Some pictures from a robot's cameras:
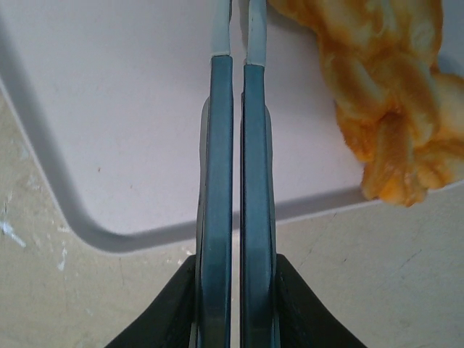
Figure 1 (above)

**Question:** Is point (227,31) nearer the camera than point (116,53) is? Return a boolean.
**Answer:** true

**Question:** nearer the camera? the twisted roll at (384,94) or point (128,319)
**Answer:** Pretty sure it's the twisted roll at (384,94).

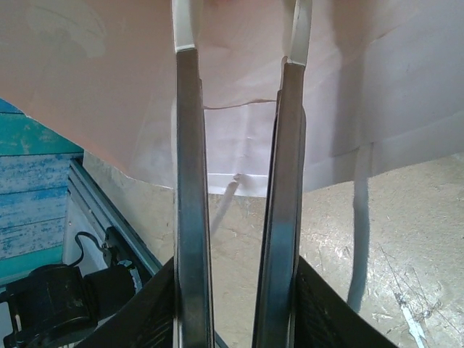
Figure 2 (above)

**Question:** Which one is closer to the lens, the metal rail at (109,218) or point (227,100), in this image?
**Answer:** The closer one is point (227,100).

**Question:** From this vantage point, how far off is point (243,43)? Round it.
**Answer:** About 21 cm from the camera.

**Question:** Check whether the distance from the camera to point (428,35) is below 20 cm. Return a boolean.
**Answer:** true

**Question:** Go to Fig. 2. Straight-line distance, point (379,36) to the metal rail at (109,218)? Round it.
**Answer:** It's about 46 cm.

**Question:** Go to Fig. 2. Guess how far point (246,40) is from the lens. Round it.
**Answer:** Close to 21 cm.

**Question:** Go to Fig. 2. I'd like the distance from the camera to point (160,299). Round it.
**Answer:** Roughly 7 cm.

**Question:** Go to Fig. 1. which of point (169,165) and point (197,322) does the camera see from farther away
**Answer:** Probably point (169,165).

